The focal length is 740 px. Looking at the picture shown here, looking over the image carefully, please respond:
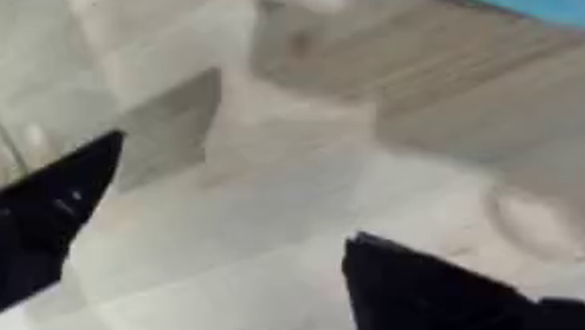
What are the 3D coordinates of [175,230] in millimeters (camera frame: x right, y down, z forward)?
(-69, 39, 427)

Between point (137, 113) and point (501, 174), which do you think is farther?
point (137, 113)

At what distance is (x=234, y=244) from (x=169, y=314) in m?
0.072

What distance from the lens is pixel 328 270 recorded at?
410 millimetres

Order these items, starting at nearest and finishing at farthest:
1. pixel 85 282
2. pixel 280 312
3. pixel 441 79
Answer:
pixel 441 79 < pixel 280 312 < pixel 85 282

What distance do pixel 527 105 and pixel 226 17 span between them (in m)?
0.147

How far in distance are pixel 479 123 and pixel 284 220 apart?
0.112 metres

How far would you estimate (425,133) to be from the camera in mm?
369

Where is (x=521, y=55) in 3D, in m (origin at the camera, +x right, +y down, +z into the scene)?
(0.098, -0.048, 0.347)

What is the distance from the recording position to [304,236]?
40.7 centimetres

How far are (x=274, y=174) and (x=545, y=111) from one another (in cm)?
13.2

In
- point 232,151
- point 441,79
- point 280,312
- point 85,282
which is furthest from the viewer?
point 85,282

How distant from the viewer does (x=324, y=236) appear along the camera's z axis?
1.322 ft

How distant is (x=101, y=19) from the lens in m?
0.392

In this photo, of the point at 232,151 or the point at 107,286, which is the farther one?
the point at 107,286

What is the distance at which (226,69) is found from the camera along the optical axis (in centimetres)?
38.4

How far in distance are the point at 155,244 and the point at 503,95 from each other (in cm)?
20.8

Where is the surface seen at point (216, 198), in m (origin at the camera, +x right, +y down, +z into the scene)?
(-0.043, 0.019, 0.413)

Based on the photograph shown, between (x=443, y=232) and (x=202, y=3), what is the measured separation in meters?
0.167

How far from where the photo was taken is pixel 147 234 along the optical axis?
0.434 metres

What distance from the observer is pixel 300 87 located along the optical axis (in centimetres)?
37.7

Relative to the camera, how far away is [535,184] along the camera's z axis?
365 mm

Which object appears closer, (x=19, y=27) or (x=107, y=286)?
(x=19, y=27)
